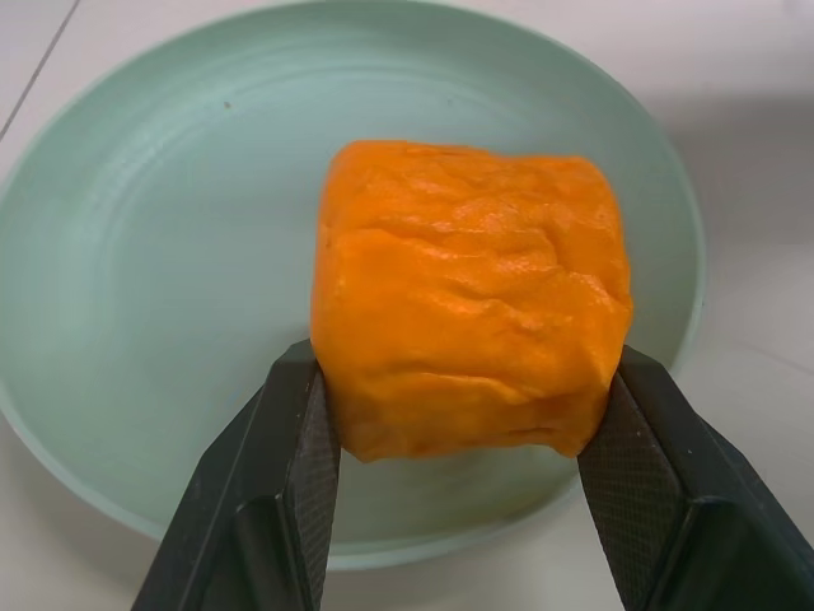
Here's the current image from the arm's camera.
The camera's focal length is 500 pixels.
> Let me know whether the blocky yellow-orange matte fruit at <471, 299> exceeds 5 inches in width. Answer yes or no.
no
